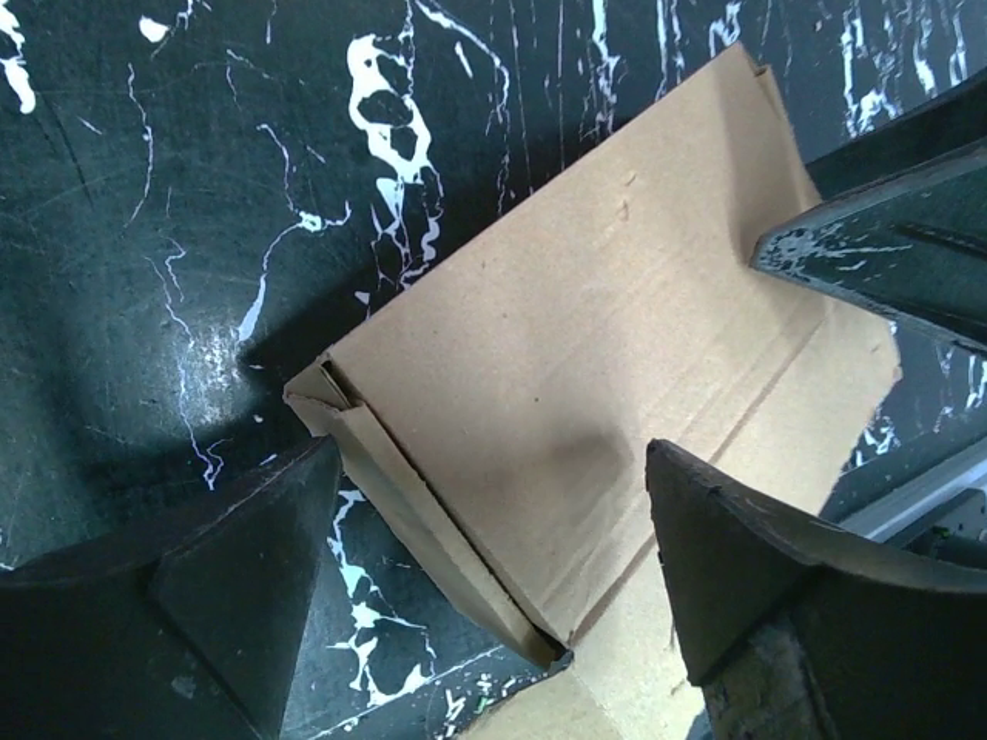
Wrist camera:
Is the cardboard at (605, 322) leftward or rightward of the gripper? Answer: Right.
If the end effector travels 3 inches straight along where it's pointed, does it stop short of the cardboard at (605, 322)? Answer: No.
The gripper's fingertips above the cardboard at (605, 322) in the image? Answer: No.
